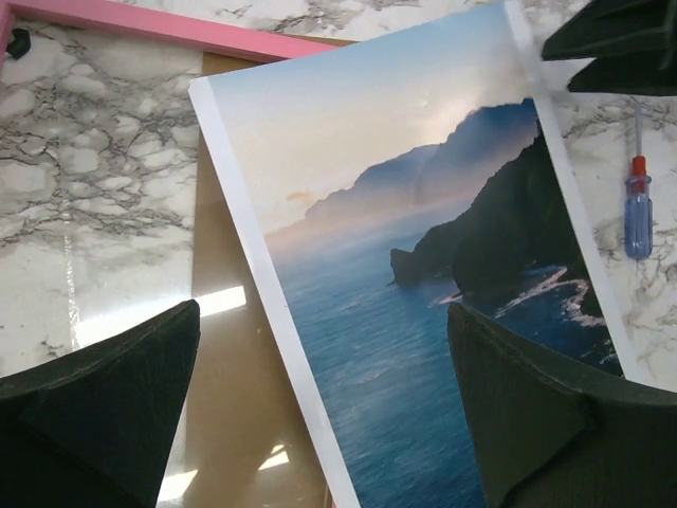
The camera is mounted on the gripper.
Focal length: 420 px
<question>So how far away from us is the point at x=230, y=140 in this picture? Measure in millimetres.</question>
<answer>338</answer>
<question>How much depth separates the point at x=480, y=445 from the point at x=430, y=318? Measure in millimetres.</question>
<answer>228</answer>
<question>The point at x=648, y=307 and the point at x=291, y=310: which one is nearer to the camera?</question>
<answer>point at x=291, y=310</answer>
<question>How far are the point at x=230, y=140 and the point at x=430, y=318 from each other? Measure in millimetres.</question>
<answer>220</answer>
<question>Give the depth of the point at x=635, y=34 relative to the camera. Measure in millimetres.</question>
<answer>265</answer>
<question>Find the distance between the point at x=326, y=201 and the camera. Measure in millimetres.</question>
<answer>341</answer>
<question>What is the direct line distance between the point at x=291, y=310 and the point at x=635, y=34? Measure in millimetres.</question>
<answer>302</answer>
